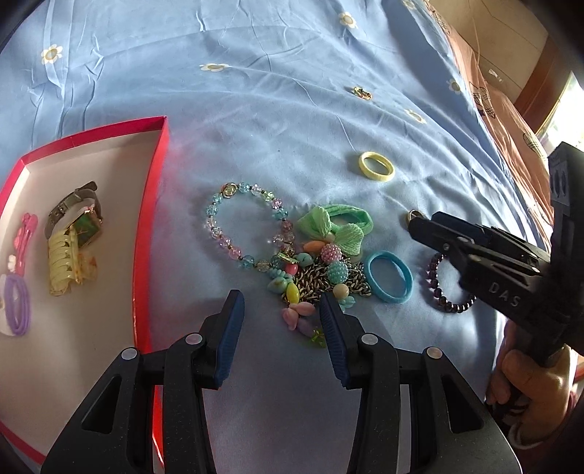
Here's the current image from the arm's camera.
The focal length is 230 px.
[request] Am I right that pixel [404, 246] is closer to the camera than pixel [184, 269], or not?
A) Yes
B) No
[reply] B)
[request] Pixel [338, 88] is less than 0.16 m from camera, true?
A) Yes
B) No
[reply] B)
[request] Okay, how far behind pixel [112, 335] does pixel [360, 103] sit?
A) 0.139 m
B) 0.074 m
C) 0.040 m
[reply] A)
